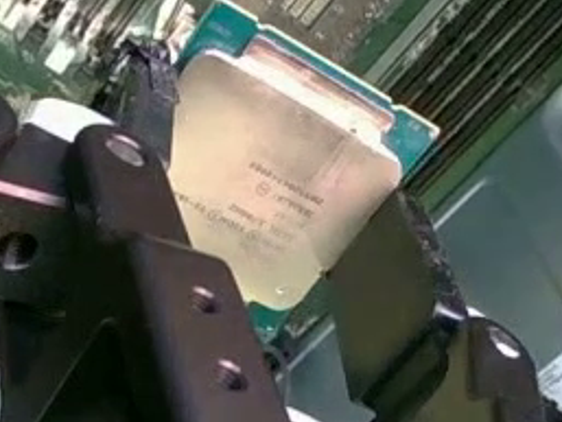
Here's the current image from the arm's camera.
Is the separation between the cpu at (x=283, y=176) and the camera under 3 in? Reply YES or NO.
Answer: NO
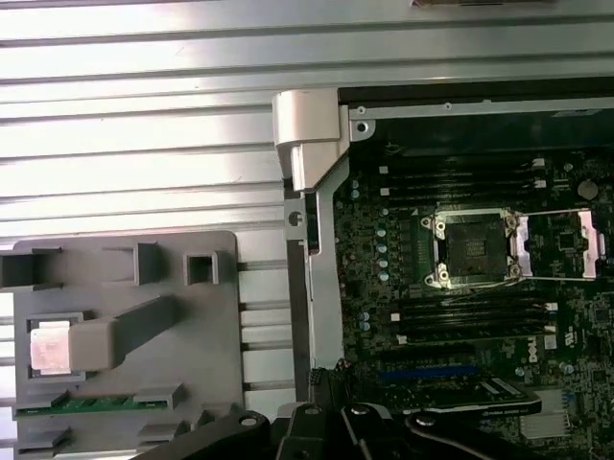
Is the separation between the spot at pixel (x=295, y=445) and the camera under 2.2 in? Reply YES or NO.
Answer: NO
